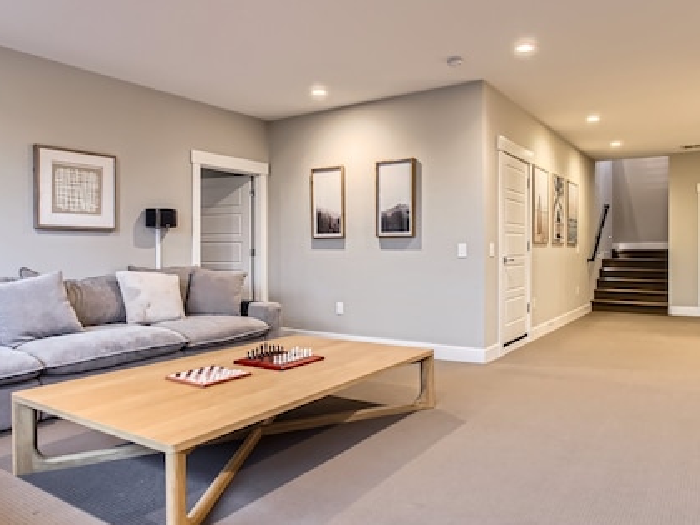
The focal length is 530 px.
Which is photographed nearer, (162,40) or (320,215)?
(162,40)

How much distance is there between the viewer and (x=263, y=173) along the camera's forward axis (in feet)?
20.0

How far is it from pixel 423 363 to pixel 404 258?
6.17 feet

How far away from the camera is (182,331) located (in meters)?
4.07

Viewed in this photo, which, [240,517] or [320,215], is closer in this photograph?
[240,517]

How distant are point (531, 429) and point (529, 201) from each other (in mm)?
3306

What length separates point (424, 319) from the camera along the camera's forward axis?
5.07 meters

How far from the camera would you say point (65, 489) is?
2.40 meters

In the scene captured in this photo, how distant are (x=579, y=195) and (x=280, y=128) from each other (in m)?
4.73

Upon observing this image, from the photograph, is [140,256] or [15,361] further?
[140,256]

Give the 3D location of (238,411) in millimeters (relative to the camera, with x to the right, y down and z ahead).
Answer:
(-443, 594, 2163)

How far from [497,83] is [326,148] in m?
1.90

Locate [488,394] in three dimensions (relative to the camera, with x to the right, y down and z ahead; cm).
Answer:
(99, 93, 377)

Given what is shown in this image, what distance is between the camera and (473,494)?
7.48 feet

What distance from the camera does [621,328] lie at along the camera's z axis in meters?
6.83

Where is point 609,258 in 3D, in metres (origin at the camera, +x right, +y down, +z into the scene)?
(5.16, -0.09, 10.35)

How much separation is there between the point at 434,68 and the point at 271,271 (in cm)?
297

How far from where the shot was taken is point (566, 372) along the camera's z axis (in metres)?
4.40

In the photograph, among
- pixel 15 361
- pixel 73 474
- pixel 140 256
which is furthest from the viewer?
pixel 140 256

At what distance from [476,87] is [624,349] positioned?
3.06 meters

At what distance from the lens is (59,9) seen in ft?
10.8

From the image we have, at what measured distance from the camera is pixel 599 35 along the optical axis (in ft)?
11.8

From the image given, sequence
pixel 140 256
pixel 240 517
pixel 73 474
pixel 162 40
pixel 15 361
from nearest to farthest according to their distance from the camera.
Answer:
pixel 240 517, pixel 73 474, pixel 15 361, pixel 162 40, pixel 140 256
